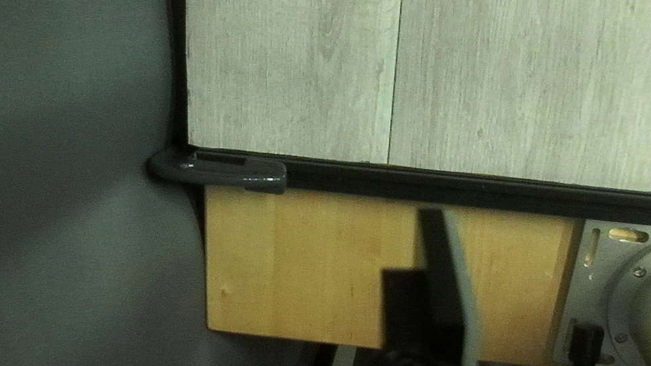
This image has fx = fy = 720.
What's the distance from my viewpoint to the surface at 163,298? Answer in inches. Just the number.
21.1

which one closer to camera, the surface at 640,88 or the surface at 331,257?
surface at 640,88

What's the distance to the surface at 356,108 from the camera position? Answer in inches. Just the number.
21.2

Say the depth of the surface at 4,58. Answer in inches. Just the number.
14.7

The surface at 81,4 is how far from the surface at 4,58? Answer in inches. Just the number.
3.3

